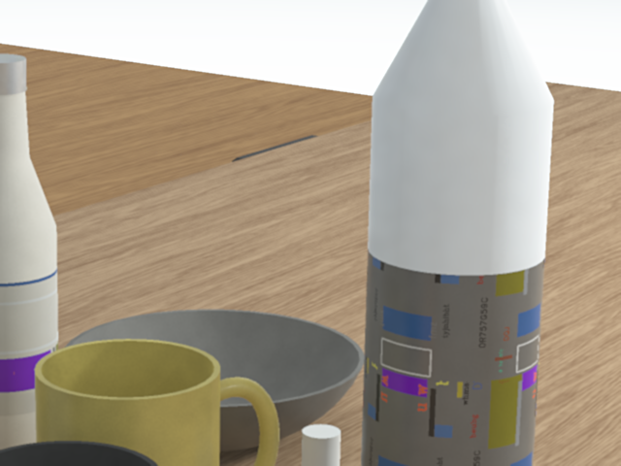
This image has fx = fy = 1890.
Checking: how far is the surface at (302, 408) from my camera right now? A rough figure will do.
105 centimeters
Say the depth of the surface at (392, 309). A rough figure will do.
92 centimeters
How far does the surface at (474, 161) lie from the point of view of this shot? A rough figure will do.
88 centimeters
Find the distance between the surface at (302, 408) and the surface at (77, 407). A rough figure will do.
20 centimeters
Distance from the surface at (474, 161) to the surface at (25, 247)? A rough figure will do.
26 centimeters
